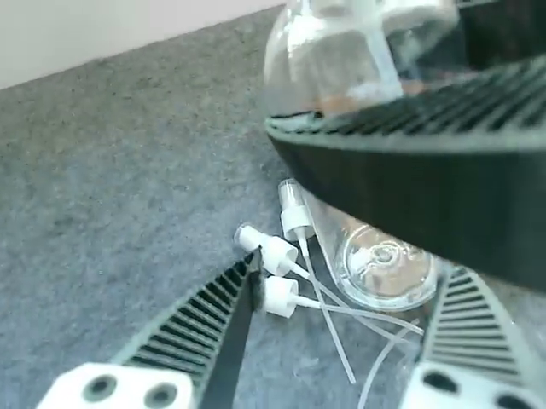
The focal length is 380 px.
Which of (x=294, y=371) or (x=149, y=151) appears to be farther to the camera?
(x=149, y=151)

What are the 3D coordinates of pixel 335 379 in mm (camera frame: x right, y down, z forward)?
(36, 101, 222)

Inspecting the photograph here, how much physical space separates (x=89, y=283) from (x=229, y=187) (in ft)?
0.398

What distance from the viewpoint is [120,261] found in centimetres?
27.7

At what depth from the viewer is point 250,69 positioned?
37.7cm

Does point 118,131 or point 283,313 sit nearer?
point 283,313

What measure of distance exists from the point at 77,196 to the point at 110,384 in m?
0.272

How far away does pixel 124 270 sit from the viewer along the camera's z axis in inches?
10.73

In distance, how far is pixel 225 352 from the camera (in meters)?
0.094

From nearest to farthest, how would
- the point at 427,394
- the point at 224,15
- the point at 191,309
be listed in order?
the point at 427,394 → the point at 191,309 → the point at 224,15

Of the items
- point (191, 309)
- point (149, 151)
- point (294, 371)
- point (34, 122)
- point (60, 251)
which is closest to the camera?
point (191, 309)

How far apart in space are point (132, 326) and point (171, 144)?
0.155 meters

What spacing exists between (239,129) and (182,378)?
0.914 ft

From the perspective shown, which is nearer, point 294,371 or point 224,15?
point 294,371

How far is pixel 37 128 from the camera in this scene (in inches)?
14.18

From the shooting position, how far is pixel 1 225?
0.305 m

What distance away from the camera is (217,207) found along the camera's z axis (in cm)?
29.4

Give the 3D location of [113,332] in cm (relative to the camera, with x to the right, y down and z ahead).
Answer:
(-10.3, 8.3, 25.0)

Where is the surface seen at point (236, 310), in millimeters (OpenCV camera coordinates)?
(-10, 29, 105)

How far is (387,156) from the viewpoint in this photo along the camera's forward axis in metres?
0.047

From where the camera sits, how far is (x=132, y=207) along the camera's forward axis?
0.989 feet

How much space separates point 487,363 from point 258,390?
17.3cm

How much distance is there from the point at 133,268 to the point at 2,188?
15.1 cm
